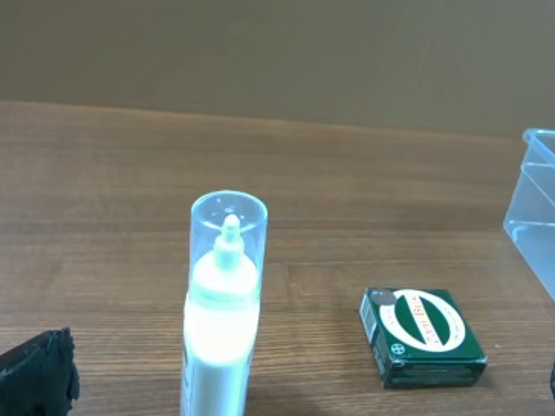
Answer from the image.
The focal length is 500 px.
Q: In the picture, is the green box located at (427, 349) further left or further right than the bottle?
A: Right
Q: With an aperture of 10 centimetres, is the gripper too narrow for the green box located at (427, 349)?
A: No
Q: In camera depth, does carrying the bottle to the green box located at (427, 349) take it farther from the lens or closer to the lens?
A: Farther
